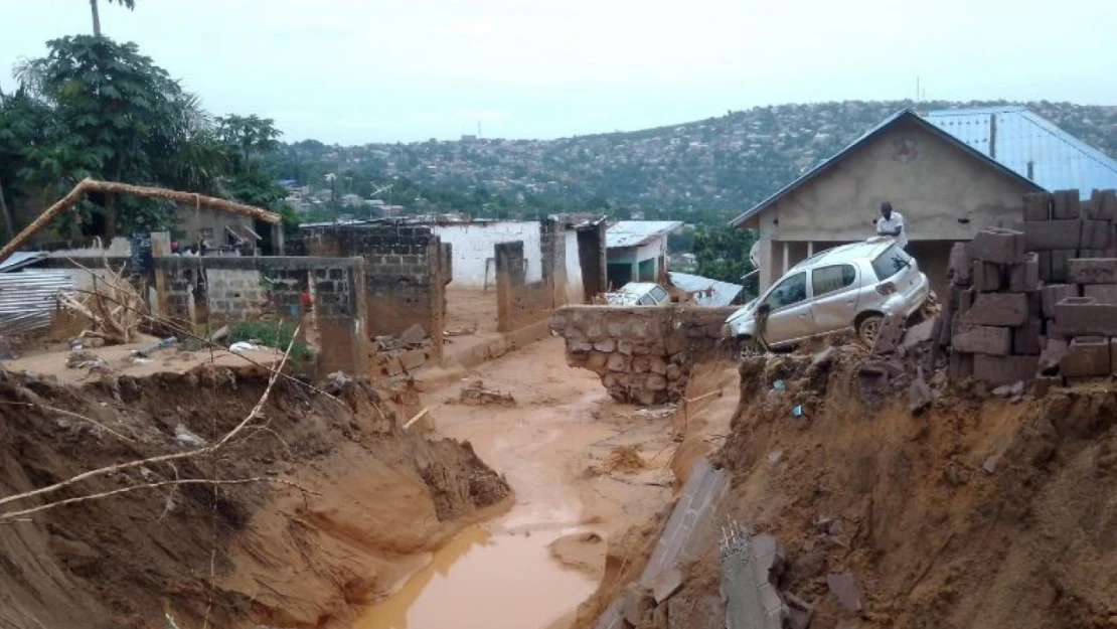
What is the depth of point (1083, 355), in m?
5.266
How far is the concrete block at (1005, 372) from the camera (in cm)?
576.2
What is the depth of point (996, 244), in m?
5.750
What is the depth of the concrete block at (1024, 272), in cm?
573.4
